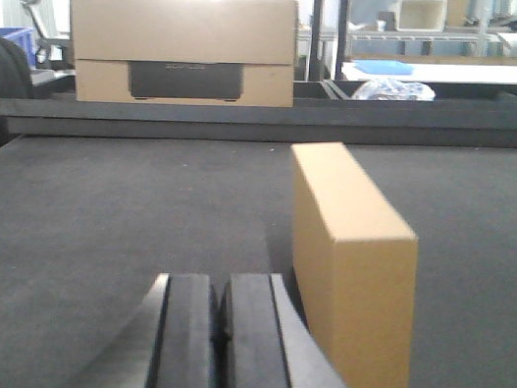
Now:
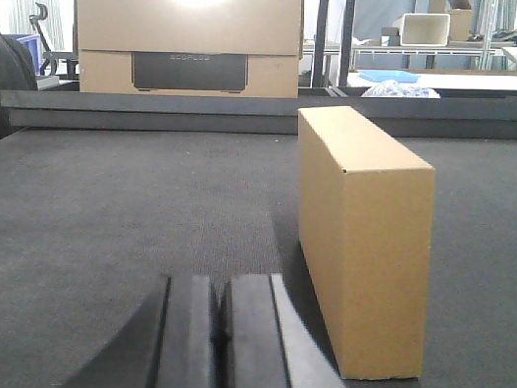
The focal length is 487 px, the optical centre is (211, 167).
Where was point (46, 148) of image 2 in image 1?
[45, 160]
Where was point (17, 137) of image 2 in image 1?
[16, 145]
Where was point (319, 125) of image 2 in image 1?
[311, 169]
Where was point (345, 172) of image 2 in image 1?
[334, 241]
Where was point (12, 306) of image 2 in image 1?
[20, 345]
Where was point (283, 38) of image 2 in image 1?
[277, 48]
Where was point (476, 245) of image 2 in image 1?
[461, 271]
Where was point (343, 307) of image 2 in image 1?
[333, 360]
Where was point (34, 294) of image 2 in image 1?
[41, 330]
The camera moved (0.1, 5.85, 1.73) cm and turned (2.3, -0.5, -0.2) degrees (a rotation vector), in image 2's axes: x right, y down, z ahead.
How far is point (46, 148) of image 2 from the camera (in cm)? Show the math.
Same point in image 1: (45, 160)
Lens distortion: small
With the camera's turn undone = (45, 160) rotated by (-2.3, 0.5, 0.2) degrees = (50, 179)
Shift in y = 179 - 148 = 31 px
Pixels from centre = 179 - 167 = 12 px
Depth = (focal length × move down - pixels from centre × move ahead) / shift = (487 × 5.85 - 12 × 1.73) / 31 = (2848.95 - 20.76) / 31 = 2828.19 / 31 = 91.2 cm
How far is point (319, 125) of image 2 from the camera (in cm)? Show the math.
Same point in image 1: (311, 169)
Lens distortion: small
With the camera's turn undone = (311, 169) rotated by (-2.3, 0.5, 0.2) degrees = (315, 189)
Shift in y = 189 - 125 = 64 px
Pixels from centre = 189 - 167 = 22 px
Depth = (focal length × move down - pixels from centre × move ahead) / shift = (487 × 5.85 - 22 × 1.73) / 64 = (2848.95 - 38.06) / 64 = 2810.89 / 64 = 43.9 cm
